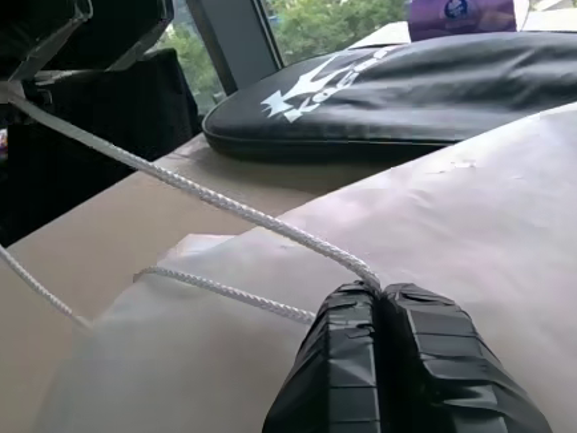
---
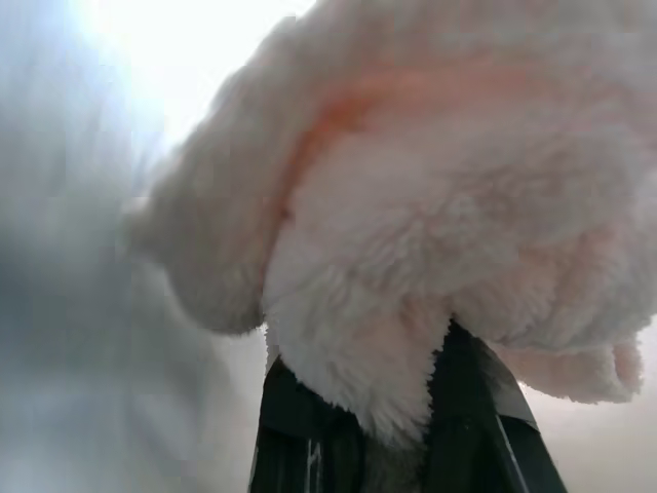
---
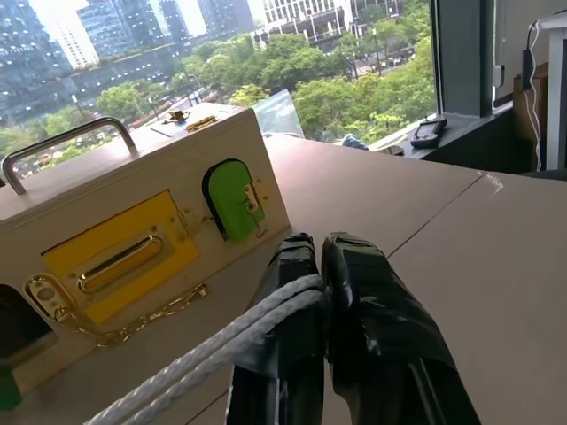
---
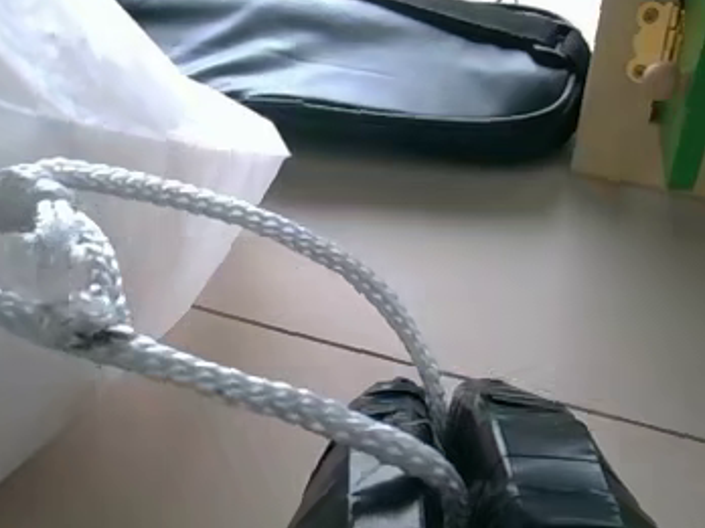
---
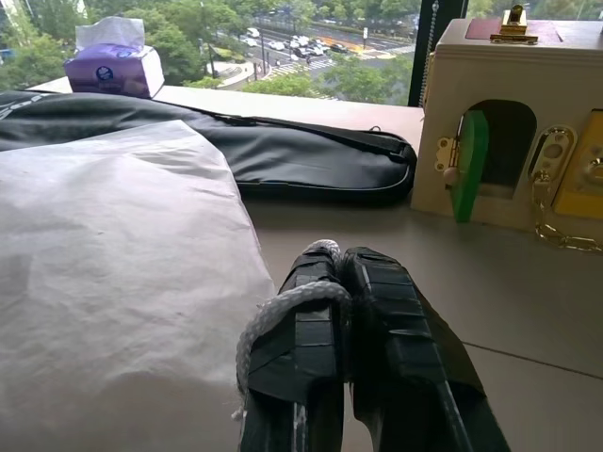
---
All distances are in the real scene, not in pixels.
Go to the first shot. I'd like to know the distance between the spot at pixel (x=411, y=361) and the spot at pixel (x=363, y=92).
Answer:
It's about 0.383 meters.
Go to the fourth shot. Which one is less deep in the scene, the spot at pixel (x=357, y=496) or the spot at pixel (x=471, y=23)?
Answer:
The spot at pixel (x=357, y=496) is in front.
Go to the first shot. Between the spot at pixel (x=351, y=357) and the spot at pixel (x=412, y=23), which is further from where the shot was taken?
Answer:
The more distant is the spot at pixel (x=412, y=23).
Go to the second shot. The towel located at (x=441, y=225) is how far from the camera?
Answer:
That's 0.054 meters.
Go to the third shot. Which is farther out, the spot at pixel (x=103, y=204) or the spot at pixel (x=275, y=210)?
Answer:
Looks like the spot at pixel (x=275, y=210).
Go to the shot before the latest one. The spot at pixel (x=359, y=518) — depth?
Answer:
It's about 0.063 meters away.
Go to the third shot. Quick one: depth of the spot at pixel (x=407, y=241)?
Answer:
Roughly 0.313 meters from the viewpoint.
